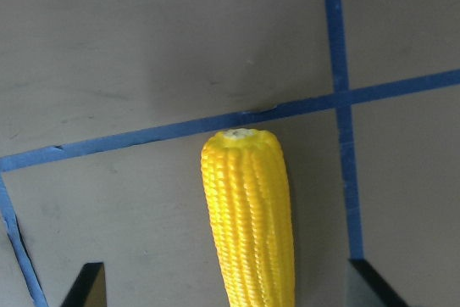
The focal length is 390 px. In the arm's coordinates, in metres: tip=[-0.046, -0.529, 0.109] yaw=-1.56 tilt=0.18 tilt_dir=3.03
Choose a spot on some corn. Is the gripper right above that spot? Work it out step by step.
Corn: at (244, 172)
Spot straight below the gripper: (215, 194)
Offset right in the picture ~ 0.016 m
Offset up in the picture ~ 0.016 m
Picture right, in the arm's axes = (cos(yaw), sin(yaw)) = (cos(-1.56), sin(-1.56)) = (0.011, -1.000)
Picture up, in the arm's axes = (-sin(yaw), cos(yaw)) = (1.000, 0.011)
Move = offset right * picture right + offset up * picture up = 0.016 * (0.011, -1.000) + 0.016 * (1.000, 0.011) = (0.016, -0.016) m
Target = tip + move = (-0.046, -0.529) + (0.016, -0.016) = (-0.030, -0.545) m
Length of the move = sqrt(0.016**2 + (-0.016)**2) = 0.023 m
Lined up (within 0.02 m)? 0.023 >= 0.02, so no
